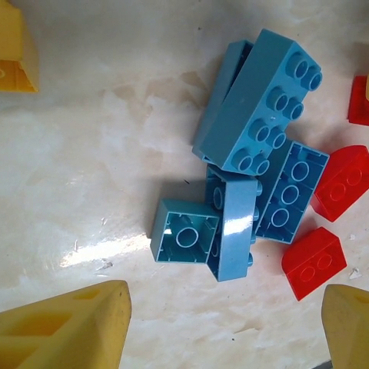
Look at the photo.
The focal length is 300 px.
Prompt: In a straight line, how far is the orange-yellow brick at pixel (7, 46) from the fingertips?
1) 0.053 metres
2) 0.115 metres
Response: 2) 0.115 metres

